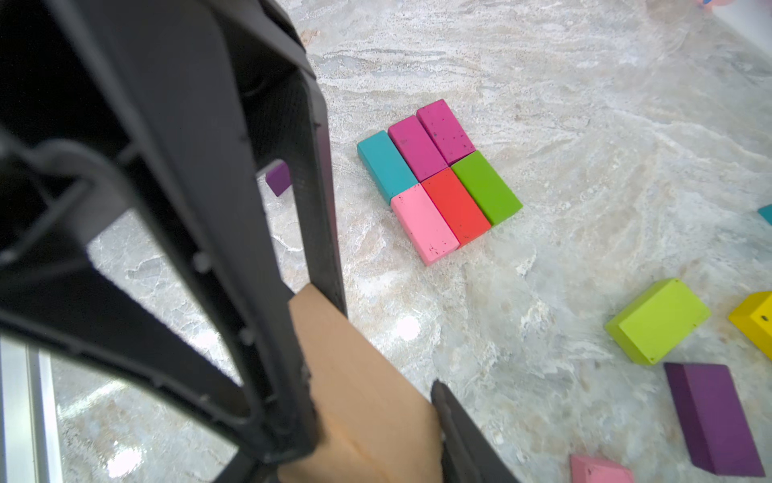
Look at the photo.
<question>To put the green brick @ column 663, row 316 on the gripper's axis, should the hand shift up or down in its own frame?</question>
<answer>down</answer>
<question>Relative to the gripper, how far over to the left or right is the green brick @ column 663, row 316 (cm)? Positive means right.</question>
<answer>+20.9</answer>
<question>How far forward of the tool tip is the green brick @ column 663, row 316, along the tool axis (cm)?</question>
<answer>8.9</answer>
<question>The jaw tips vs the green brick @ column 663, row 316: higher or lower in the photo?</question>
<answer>lower</answer>
